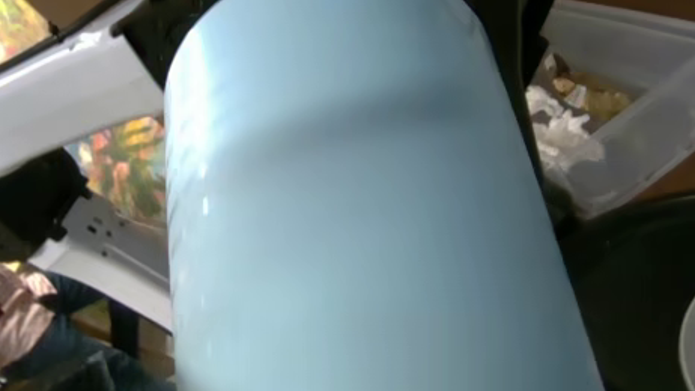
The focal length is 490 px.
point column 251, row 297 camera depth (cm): 7.4
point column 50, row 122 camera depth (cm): 30.2
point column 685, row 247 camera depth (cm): 45.0
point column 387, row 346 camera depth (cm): 6.6
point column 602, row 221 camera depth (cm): 49.8
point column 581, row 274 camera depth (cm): 49.1
